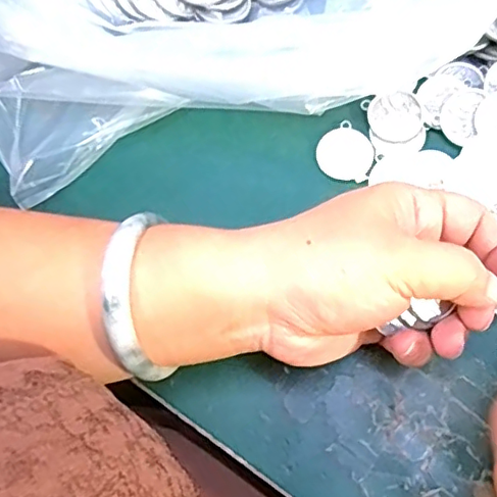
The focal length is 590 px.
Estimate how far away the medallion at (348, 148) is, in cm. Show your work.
Edge pixels: (344, 120), (344, 181)
Actual size ≈ 3.2 cm
Size in pixels = 181 - 120 = 61 px
Depth = focal length × actual size / size in pixels = 590 × 3.2 / 61 = 31.0 cm
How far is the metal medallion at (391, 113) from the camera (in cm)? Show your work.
Edge pixels: (366, 117), (423, 117)
Actual size ≈ 3.0 cm
Size in pixels = 423 - 366 = 57 px
Depth = focal length × actual size / size in pixels = 590 × 3.0 / 57 = 31.1 cm
